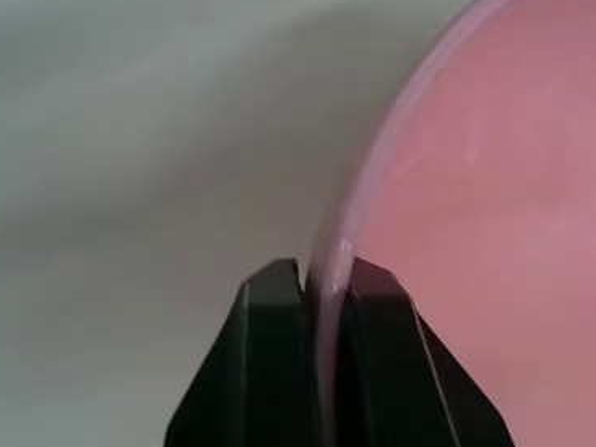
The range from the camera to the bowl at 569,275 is 14.3 cm.
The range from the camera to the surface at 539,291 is 14.2 cm.
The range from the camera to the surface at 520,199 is 13.3 cm.
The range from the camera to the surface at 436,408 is 6.5 cm.
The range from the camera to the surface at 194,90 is 16.4 cm.
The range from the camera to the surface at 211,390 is 6.7 cm.
